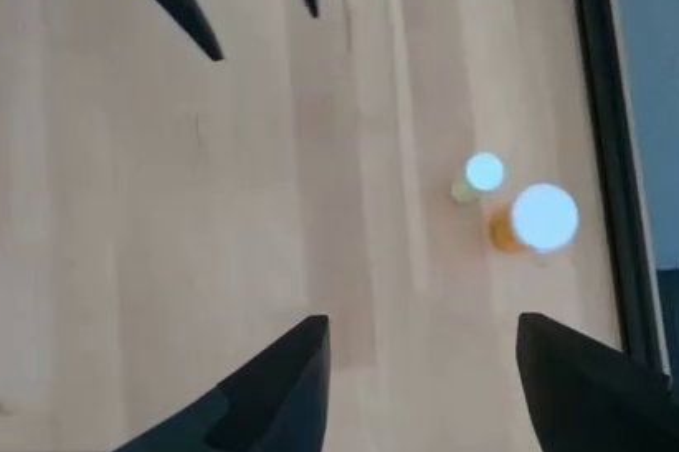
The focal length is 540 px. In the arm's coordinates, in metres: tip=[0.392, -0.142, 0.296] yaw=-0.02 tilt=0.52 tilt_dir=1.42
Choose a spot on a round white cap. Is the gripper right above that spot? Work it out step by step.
Round white cap: at (544, 207)
Where the gripper would land: (352, 333)
Offset right in the image: about 0.126 m
Offset up in the image: about 0.085 m
Image right, in the arm's axes = (cos(yaw), sin(yaw)) = (cos(-0.02), sin(-0.02)) = (1.000, -0.020)
Image up, in the arm's axes = (-sin(yaw), cos(yaw)) = (0.020, 1.000)
Move = offset right * image right + offset up * image up = 0.126 * (1.000, -0.020) + 0.085 * (0.020, 1.000) = (0.128, 0.082) m
Target = tip + move = (0.392, -0.142) + (0.128, 0.082) = (0.520, -0.060) m
Distance to move = sqrt(0.128^2 + 0.082^2) = 0.152 m
Lined up (within 0.02 m)? 0.152 >= 0.02, so no
